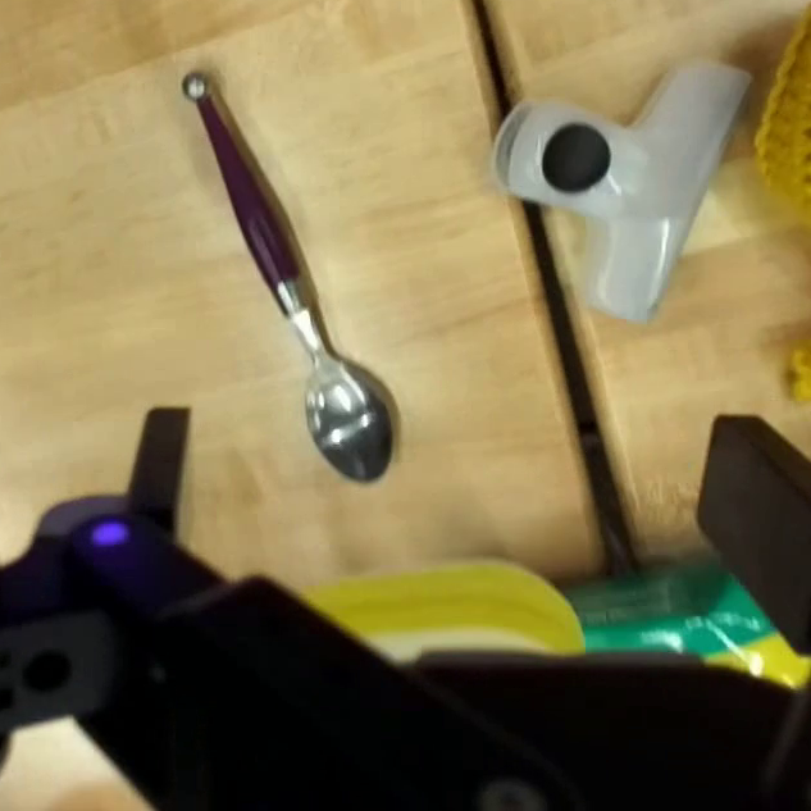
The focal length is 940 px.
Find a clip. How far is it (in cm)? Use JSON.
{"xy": [650, 188], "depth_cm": 30.6}
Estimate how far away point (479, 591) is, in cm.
28.0
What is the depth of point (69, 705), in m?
0.114
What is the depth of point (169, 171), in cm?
36.8
